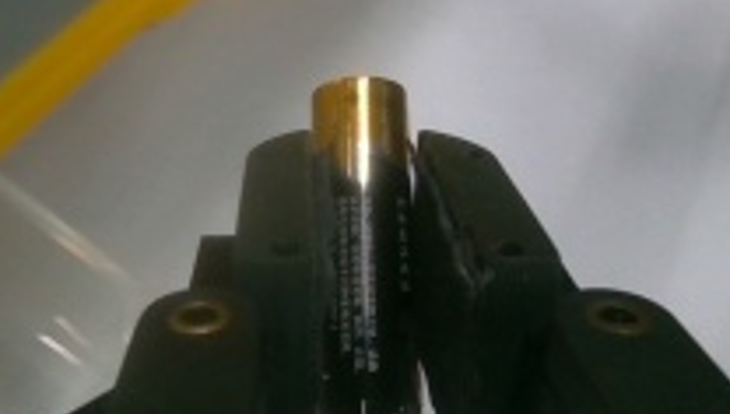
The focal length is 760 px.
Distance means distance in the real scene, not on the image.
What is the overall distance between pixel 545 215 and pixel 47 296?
6.84 inches

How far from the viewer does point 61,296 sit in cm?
22.1

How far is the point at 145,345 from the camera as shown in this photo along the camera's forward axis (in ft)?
0.219

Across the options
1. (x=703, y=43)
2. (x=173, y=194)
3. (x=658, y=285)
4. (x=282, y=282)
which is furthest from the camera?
(x=703, y=43)

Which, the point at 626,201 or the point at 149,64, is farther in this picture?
the point at 626,201

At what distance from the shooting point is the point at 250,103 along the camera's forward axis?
0.268 m

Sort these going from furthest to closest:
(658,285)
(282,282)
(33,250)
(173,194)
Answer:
(658,285) > (173,194) > (33,250) > (282,282)

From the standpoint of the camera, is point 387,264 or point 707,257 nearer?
point 387,264

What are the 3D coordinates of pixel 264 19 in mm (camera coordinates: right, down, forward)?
(-38, -72, 285)

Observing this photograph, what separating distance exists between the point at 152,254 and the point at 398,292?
161mm

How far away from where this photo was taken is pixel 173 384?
62 mm

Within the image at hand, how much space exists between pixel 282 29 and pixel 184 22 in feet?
0.122

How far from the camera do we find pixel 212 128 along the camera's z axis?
259mm

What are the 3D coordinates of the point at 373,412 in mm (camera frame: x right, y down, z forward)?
(1, 22, 86)

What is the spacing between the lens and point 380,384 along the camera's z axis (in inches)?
3.41

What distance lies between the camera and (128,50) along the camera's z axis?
26.1 centimetres

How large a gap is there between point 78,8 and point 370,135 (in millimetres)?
173

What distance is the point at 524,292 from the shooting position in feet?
0.240

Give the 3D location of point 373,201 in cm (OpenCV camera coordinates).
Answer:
(0.1, -0.1, 9.1)

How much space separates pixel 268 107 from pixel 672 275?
160 millimetres

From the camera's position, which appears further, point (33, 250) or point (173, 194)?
point (173, 194)

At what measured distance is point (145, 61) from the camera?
0.261 m

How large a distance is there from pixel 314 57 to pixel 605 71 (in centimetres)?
12.5
